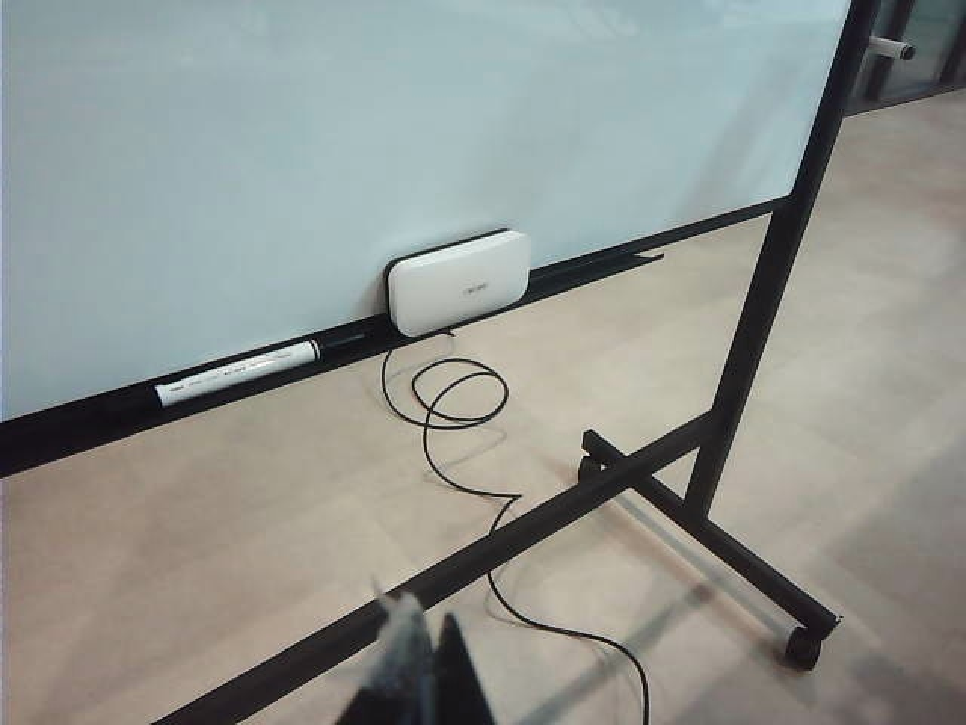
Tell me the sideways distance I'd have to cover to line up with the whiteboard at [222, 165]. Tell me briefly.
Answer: Roughly 15.7 cm to the left for the whiteboard at [222, 165].
